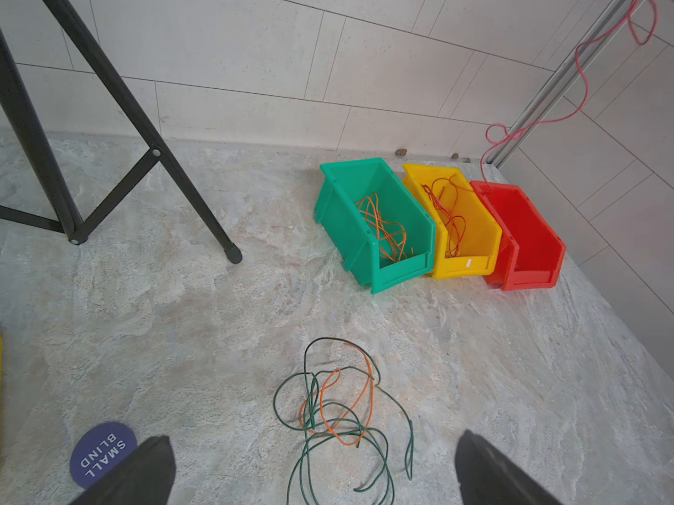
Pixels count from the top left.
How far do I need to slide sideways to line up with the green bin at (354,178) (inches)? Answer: Roughly 2.3 inches to the right for the green bin at (354,178).
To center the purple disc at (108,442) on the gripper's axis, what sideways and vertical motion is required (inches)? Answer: The in-plane displacement from the gripper axis to the purple disc at (108,442) amounts to 6.9 inches to the left and 5.8 inches down.
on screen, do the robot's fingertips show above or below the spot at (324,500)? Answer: In the picture, the robot's fingertips are above the spot at (324,500).
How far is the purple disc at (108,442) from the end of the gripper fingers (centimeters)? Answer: 25.4 centimeters away.
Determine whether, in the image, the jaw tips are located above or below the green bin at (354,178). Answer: The jaw tips appear below the green bin at (354,178) in the image.
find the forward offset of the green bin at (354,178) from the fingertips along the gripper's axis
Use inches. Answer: Roughly 16.5 inches.
